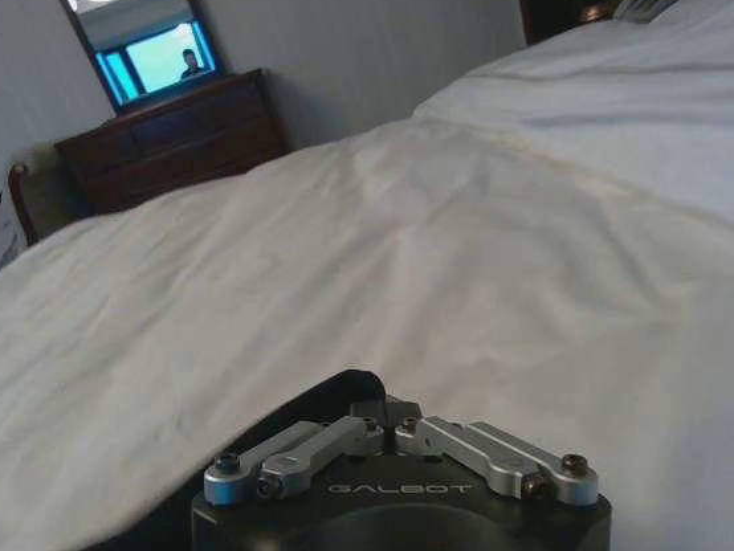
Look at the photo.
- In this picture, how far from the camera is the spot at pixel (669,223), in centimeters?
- 45.4cm
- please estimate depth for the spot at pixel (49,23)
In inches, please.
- 109.7in
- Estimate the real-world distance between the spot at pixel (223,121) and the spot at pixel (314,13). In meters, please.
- 0.861m
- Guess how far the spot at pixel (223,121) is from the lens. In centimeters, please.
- 264.2cm
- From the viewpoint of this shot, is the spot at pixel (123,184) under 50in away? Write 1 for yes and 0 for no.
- 0
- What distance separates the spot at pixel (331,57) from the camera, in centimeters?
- 302.8cm
